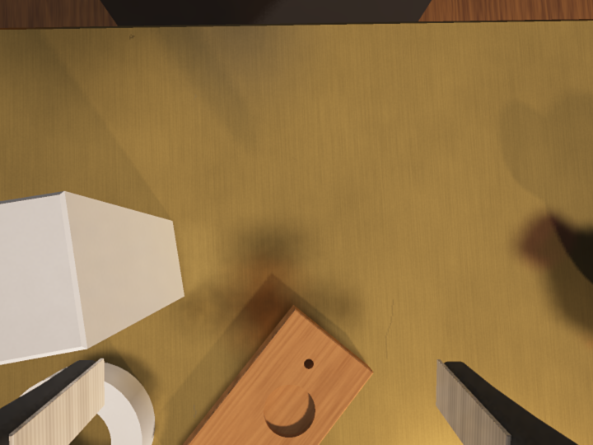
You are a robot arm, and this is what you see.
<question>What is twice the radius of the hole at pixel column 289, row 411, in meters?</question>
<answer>approximately 0.022 m</answer>
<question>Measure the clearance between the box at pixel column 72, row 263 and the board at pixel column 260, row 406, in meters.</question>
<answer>approximately 0.041 m</answer>
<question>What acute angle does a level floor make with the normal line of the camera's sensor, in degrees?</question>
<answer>approximately 85°</answer>
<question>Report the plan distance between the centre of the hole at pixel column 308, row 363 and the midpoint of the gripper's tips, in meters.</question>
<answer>approximately 0.019 m</answer>
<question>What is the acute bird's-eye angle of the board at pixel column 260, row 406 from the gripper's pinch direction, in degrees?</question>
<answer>approximately 52°</answer>
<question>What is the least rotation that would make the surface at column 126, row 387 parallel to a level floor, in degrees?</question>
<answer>approximately 90°</answer>
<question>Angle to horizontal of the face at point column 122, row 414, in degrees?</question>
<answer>approximately 0°</answer>
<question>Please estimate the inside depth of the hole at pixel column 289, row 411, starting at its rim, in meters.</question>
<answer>approximately 0.003 m</answer>
